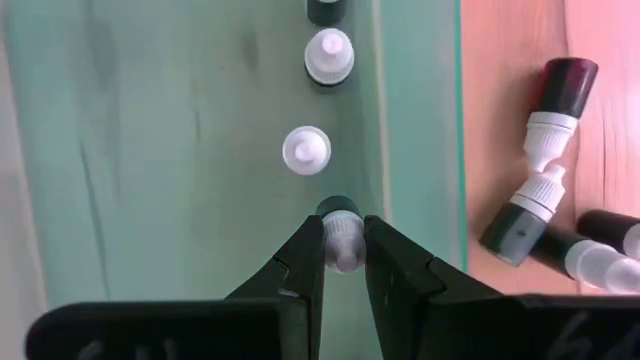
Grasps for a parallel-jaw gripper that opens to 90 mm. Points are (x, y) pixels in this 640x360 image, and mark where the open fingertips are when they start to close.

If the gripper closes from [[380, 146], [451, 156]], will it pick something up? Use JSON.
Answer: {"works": false, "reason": "misses"}

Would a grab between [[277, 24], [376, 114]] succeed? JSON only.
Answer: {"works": true}

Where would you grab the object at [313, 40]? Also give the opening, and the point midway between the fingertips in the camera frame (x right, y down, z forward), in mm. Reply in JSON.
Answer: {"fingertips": [[281, 63], [374, 80]], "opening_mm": 39, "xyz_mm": [4, -43, 133]}

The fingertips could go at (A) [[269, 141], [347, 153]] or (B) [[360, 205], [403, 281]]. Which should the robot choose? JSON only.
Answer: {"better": "A", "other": "misses"}

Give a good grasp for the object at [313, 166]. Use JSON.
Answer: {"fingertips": [[285, 108], [330, 191]]}

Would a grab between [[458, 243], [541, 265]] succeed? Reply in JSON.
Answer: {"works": false, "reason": "blocked"}

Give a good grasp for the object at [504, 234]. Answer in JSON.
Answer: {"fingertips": [[491, 151], [575, 178]]}

